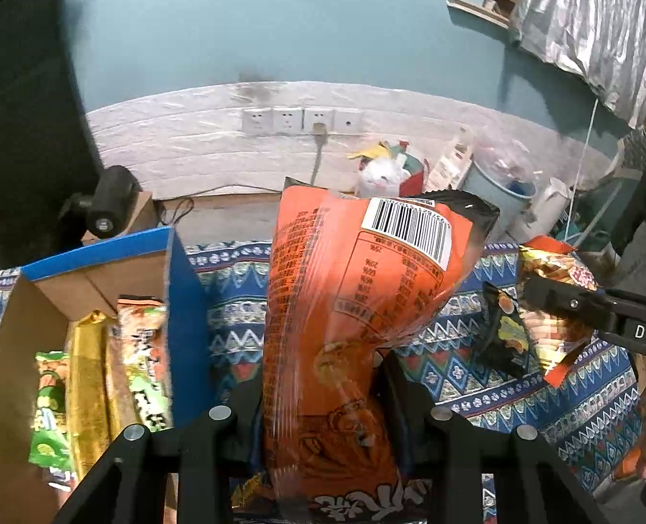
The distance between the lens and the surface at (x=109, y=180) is 27.6 in.
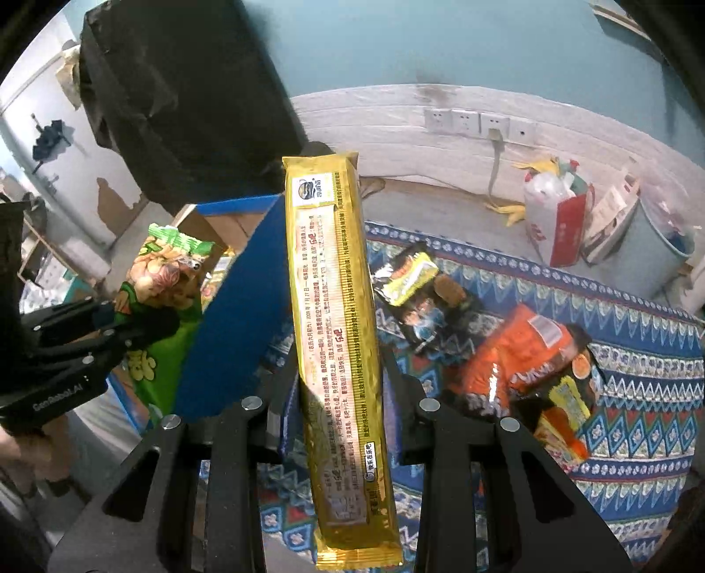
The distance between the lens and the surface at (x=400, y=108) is 27.4 in.
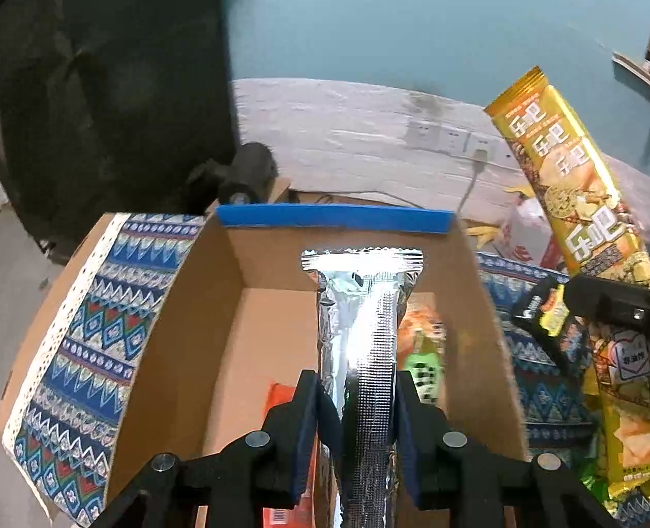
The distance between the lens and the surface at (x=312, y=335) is 12.3 in.
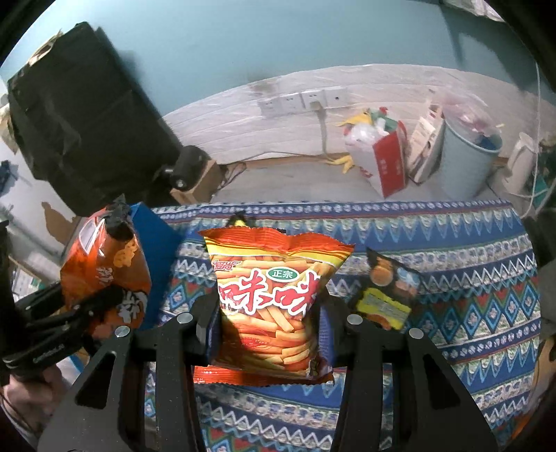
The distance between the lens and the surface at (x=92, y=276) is 4.8 in.
